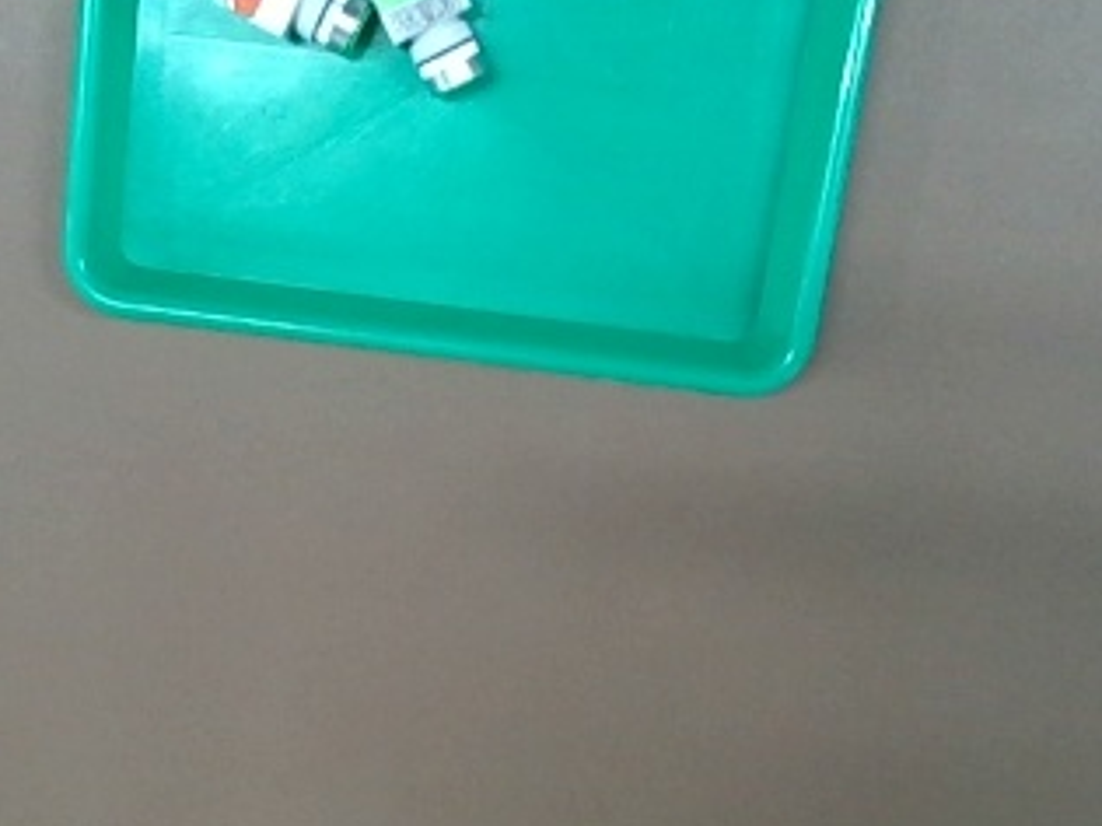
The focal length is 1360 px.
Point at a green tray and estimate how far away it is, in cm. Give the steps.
Location: (617, 208)
Edges: (83, 12), (855, 101)
Size in the image = √((855 - 83)² + (101 - 12)²) = 777 px
Physical size ≈ 33.3 cm
Distance = focal length · physical size / size in the image = 1360 · 33.3 / 777 = 58.3 cm
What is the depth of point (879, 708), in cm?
66.3
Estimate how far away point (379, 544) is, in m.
0.654
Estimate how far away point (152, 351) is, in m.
0.638
